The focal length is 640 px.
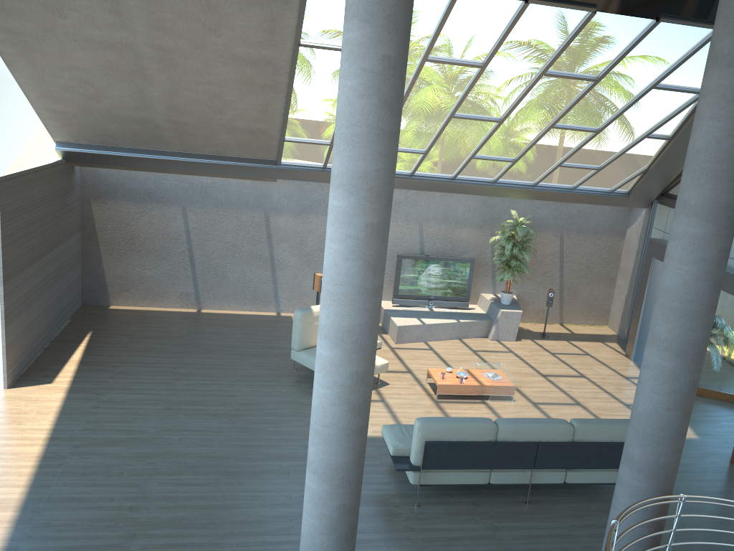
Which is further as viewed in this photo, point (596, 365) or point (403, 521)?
point (596, 365)

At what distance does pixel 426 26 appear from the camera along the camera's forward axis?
707 cm

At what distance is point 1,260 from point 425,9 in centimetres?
591

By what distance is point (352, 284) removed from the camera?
12.3 feet

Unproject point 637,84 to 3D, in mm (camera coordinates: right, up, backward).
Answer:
(3486, 2461, -8189)

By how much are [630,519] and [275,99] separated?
6646 millimetres

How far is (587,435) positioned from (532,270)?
22.1ft

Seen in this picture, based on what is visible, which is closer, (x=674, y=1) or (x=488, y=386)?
(x=674, y=1)

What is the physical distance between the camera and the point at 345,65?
3522mm

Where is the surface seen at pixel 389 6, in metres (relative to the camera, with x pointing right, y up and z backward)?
(0.12, 1.43, -3.39)

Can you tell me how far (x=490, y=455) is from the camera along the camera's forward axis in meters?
6.66

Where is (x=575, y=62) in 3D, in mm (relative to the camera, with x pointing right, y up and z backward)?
(2539, 2583, -7724)

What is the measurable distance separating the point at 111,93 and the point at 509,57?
525 cm

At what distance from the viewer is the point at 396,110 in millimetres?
3580

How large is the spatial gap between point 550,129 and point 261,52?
4340mm

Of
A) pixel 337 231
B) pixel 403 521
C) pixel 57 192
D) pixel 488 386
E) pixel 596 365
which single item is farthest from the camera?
pixel 596 365

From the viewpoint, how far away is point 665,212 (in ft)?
38.4

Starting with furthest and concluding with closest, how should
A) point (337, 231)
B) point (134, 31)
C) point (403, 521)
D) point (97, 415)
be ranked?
point (97, 415) > point (134, 31) > point (403, 521) > point (337, 231)

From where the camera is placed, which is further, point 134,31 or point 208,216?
point 208,216

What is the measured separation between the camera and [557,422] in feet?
22.4

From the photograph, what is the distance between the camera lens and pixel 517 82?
8164mm

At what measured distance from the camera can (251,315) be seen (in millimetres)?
12244

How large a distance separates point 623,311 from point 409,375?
5.62 m
